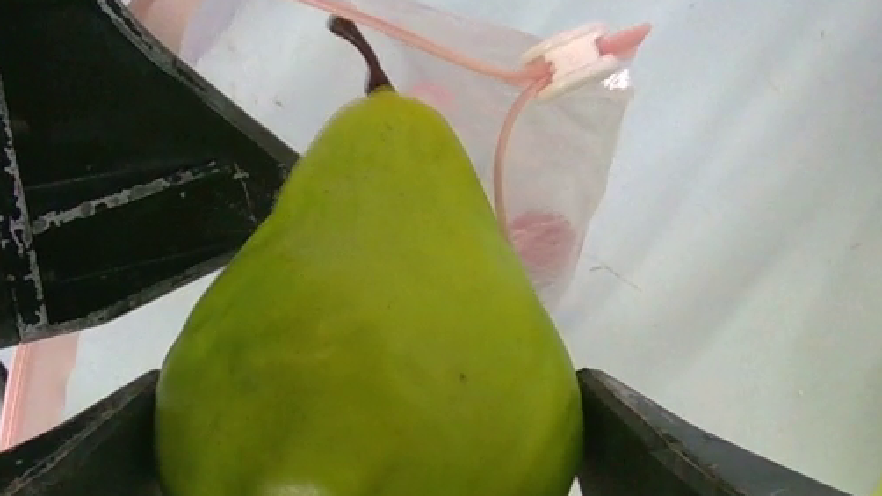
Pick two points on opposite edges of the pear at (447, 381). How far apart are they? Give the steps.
Real size ≈ 6.5 cm
Opposite edges: (223, 270), (580, 448)
Apparent size = √((580 − 223)² + (448 − 270)²) = 399 px
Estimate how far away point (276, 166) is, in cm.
17.7
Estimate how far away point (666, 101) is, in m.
0.447
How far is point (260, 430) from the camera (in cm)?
10.9
